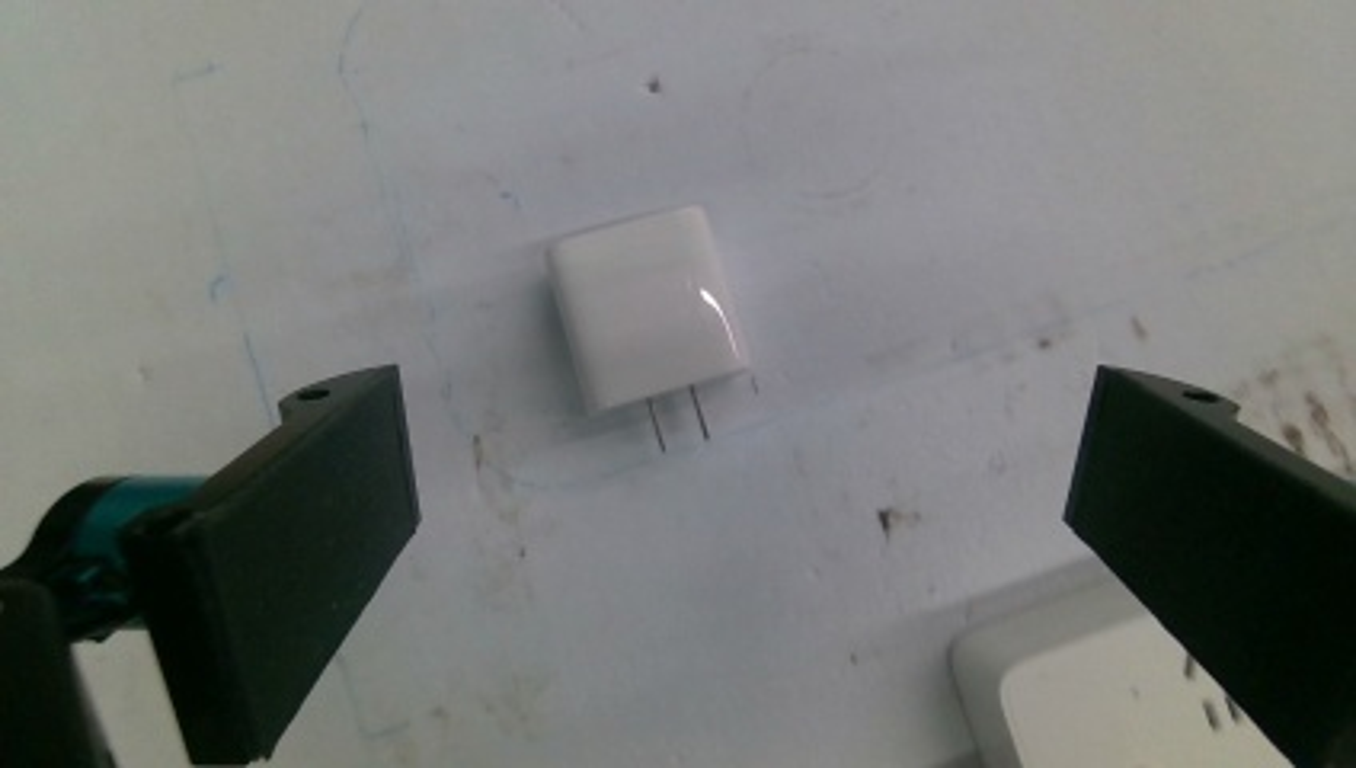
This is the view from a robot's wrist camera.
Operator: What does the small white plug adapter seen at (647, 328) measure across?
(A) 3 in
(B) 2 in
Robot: (B)
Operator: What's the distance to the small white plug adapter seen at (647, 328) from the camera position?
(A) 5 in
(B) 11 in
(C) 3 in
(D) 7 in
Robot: (D)
